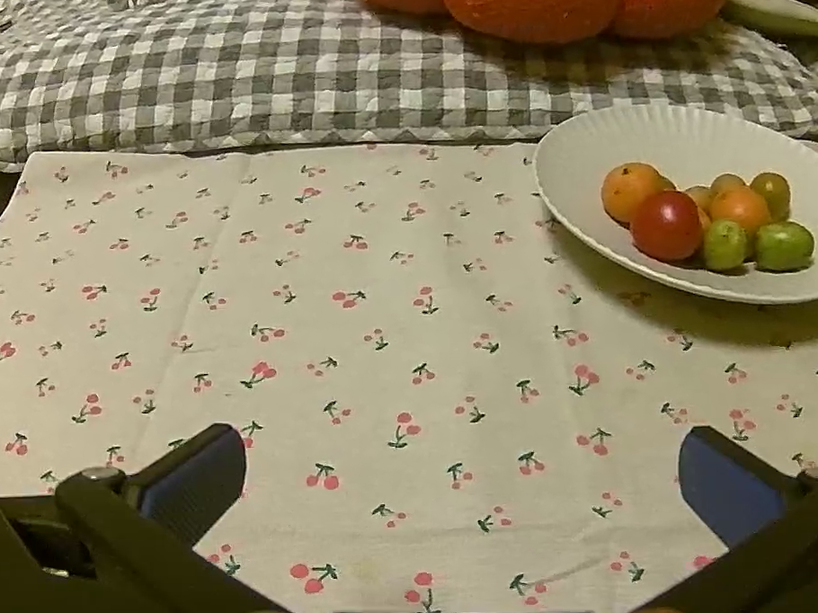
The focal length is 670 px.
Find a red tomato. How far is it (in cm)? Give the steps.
Pixel: (667, 232)
Edges: (666, 191), (666, 261)
Size in the image = 261 - 191 = 70 px
True size ~ 3.7 cm
Distance = focal length * true size / size in the image = 670 * 3.7 / 70 = 35.4 cm
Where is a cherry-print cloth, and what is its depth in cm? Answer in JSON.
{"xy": [462, 406], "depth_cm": 29.3}
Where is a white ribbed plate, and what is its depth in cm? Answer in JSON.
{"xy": [692, 146], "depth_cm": 44.3}
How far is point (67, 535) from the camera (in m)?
0.079
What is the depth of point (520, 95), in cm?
47.5
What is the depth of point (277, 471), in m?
0.265
